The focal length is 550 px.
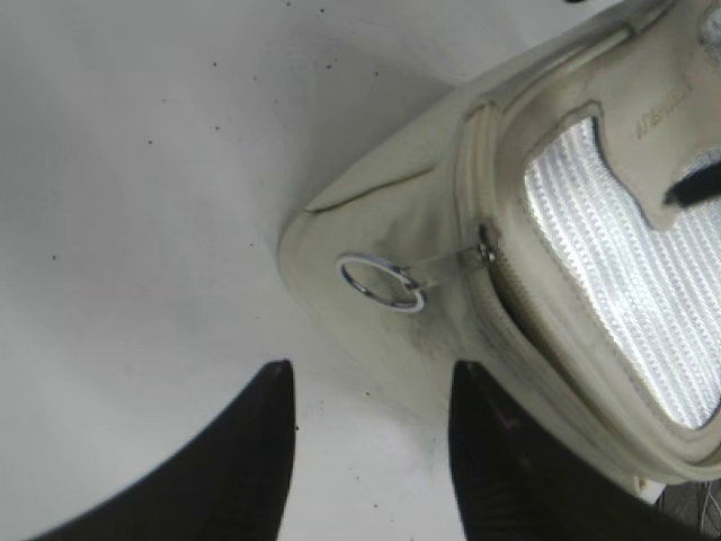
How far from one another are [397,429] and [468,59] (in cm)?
24.0

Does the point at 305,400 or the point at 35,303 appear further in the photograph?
the point at 305,400

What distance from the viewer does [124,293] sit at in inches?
9.91

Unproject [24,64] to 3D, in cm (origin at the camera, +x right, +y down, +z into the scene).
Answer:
(-14.9, -8.3, 24.8)

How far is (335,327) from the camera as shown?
0.282 m

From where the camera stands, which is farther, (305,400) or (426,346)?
(305,400)

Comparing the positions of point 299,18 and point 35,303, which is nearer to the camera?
point 35,303

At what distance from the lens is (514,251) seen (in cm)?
15.5

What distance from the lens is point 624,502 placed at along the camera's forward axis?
0.228 feet

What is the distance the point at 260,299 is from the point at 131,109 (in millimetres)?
110

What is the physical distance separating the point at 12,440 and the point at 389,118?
246 mm

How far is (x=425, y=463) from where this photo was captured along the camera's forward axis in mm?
310

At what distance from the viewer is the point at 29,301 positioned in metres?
0.235

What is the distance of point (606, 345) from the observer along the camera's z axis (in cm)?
16.9

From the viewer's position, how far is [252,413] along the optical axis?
9.2 centimetres

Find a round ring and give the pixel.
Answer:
(381,282)

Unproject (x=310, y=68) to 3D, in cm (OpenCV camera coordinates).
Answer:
(-2.8, -10.4, 31.4)

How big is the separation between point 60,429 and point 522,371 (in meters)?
0.188
